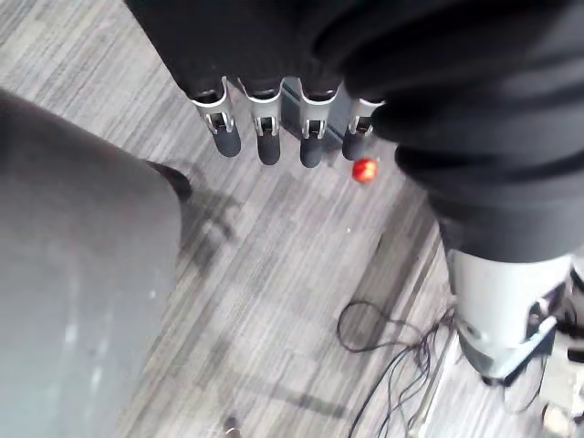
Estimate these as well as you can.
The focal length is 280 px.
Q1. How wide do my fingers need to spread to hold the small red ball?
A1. A gripper closing on the small red ball needs an opening of about 6.7 centimeters.

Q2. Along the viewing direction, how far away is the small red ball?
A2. The depth at the small red ball is 73.6 centimeters.

